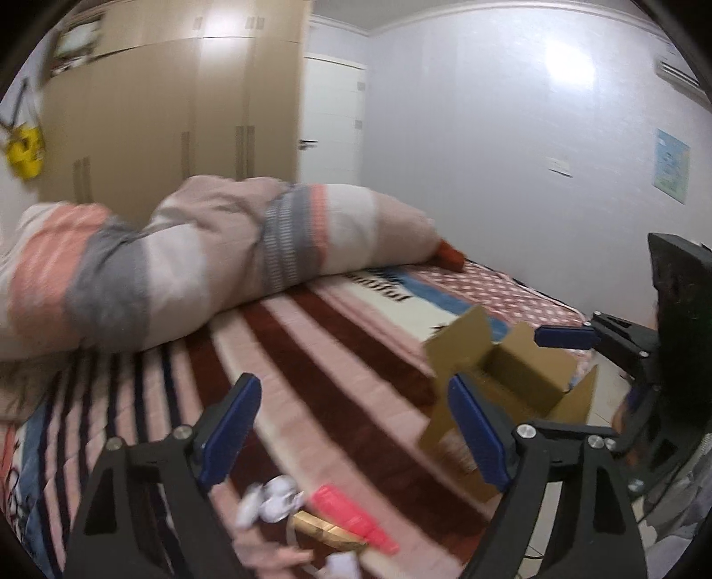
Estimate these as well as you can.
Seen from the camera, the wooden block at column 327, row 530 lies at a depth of 22.5 cm.
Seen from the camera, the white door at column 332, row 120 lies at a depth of 245.6 cm.
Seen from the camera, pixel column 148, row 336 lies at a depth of 42.5 cm.
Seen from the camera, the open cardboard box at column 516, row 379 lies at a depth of 34.7 cm.
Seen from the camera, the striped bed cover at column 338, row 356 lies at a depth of 49.6 cm.
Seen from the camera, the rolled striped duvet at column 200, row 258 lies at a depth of 49.3 cm.
